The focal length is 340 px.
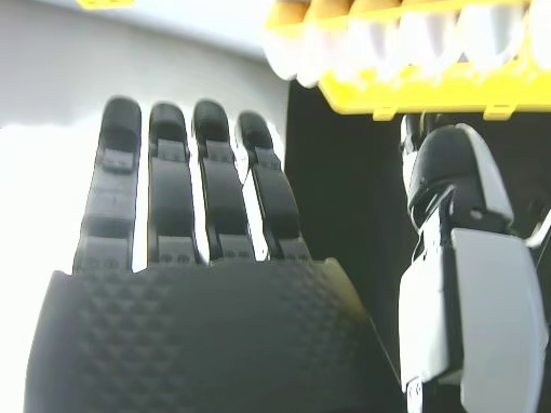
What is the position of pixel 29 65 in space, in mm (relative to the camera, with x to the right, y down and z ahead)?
(-251, -144, 367)

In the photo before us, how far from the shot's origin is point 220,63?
52.1cm

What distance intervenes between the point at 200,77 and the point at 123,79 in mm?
107

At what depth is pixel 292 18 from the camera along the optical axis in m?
0.308

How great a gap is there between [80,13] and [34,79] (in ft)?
0.310

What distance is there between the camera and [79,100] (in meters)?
0.394

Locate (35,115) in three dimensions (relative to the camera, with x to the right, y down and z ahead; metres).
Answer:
(-0.248, -0.094, 0.368)

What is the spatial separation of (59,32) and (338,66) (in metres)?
0.304

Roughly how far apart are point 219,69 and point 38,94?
237mm

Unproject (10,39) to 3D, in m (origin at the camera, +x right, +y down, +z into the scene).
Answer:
(-0.263, -0.166, 0.356)

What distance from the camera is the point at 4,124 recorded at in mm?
352

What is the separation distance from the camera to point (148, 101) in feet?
1.451

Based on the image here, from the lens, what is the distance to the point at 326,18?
276mm

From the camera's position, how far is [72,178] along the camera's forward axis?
15.33 inches

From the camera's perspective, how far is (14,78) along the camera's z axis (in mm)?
358

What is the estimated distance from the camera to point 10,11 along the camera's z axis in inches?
14.03

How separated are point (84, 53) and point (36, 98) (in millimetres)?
75
